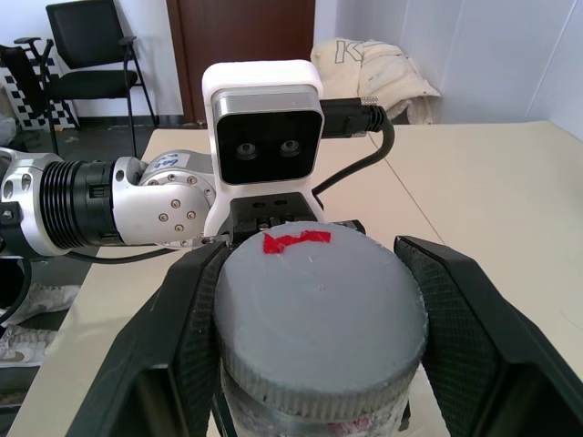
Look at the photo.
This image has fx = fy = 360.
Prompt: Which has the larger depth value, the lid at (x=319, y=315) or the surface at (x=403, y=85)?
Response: The surface at (x=403, y=85) lies farther out.

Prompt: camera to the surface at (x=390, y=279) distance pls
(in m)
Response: Around 0.081m.

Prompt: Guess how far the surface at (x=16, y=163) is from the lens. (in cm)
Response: Its depth is about 20.7cm.

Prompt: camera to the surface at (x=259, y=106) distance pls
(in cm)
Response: 12.9cm or so.

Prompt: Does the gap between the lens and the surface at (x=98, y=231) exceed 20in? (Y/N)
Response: N.

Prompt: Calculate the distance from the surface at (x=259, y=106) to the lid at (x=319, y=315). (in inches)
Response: About 3.2in, straight-line.

